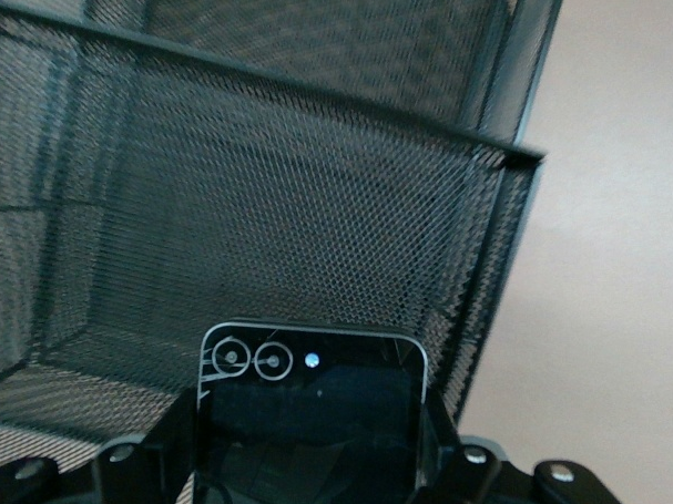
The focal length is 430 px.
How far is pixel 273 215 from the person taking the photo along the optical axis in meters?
0.324

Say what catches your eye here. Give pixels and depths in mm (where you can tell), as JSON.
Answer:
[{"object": "small black phone", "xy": [313, 408], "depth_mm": 138}, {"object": "mesh", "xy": [264, 204]}]

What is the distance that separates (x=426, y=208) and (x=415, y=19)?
0.136 metres

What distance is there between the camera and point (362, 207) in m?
0.325

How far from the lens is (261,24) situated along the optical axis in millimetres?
304

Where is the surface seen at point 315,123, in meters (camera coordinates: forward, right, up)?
(0.316, -0.015, 0.095)

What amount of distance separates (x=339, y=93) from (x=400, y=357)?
100 mm

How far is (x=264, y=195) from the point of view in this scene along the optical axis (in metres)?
0.322

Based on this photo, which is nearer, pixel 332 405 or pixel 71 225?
pixel 332 405

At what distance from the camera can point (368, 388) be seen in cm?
13.9

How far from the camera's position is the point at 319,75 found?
0.310 m

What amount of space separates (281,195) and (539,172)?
19.4cm

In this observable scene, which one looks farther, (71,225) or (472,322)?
(71,225)

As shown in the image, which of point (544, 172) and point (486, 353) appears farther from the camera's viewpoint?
point (486, 353)

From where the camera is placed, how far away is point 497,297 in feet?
0.638

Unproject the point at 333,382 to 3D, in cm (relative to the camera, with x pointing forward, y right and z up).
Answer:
(13.8, -0.1, -4.2)

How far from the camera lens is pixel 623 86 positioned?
0.316m

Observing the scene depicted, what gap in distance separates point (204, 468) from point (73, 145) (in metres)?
0.225
